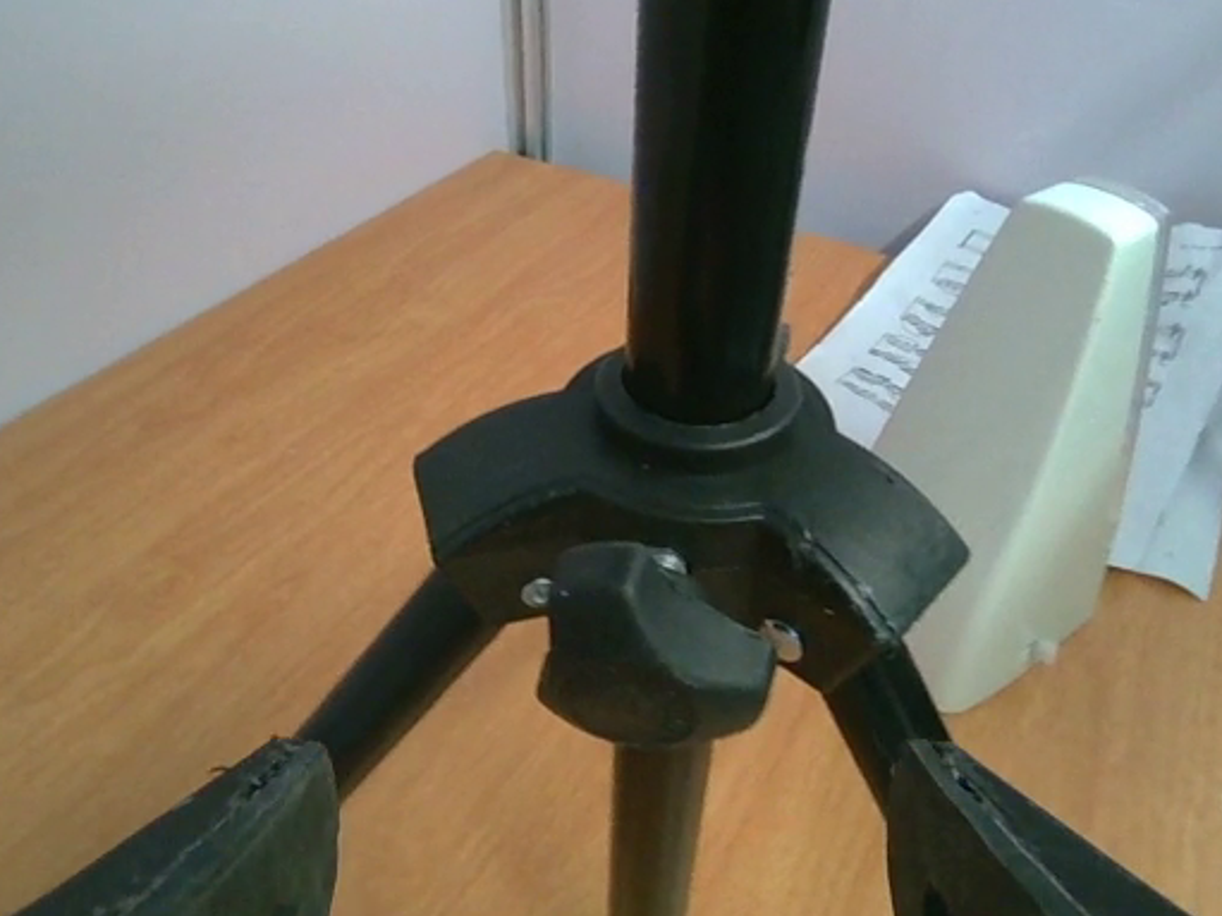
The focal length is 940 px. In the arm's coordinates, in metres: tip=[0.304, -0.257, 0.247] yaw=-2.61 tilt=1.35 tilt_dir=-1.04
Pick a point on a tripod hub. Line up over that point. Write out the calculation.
Tripod hub: pixel (685, 486)
Spot straight below the gripper: below the picture
Error right in the picture ≈ 0.008 m
Error up in the picture ≈ 0.029 m
Picture right, in the arm's axes = (cos(yaw), sin(yaw)) = (cos(-2.61), sin(-2.61)) = (-0.862, -0.507)
Picture up, in the arm's axes = (-sin(yaw), cos(yaw)) = (0.507, -0.862)
Move = error right × picture right + error up × picture up = 0.008 × (-0.862, -0.507) + 0.029 × (0.507, -0.862) = (0.008, -0.029) m
Target = tip + move = (0.304, -0.257) + (0.008, -0.029) = (0.312, -0.286) m
Distance to move = √(0.008² + (-0.029)²) = 0.030 m
Lined up before the move (within 0.02 m)? 0.030 ≥ 0.02, so no
